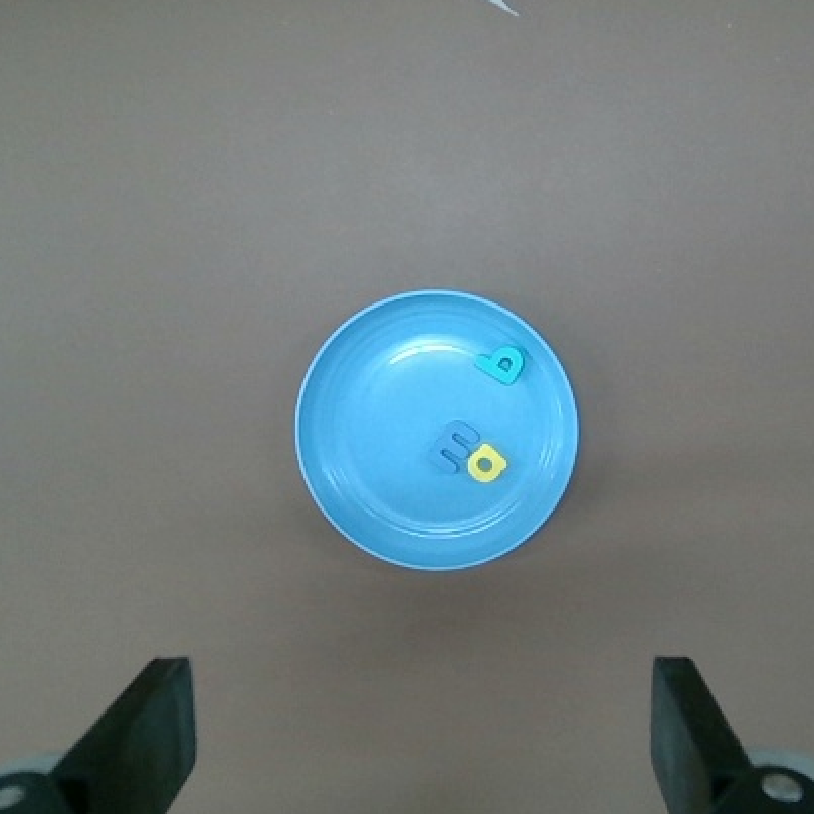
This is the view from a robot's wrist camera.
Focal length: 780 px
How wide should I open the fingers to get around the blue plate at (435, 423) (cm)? Close to 19.6 centimetres.
